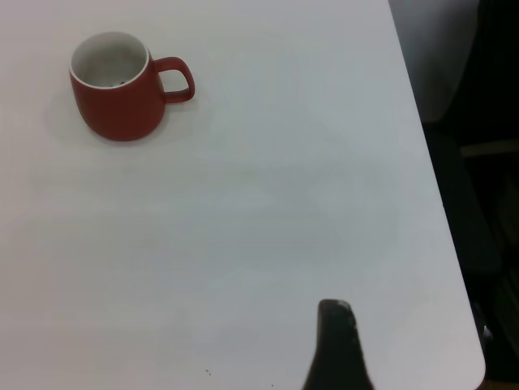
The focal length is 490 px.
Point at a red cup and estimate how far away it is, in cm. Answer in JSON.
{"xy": [116, 93], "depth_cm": 49.3}
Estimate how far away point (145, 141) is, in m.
0.563
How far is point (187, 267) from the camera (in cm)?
49.2
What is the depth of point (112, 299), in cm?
47.5
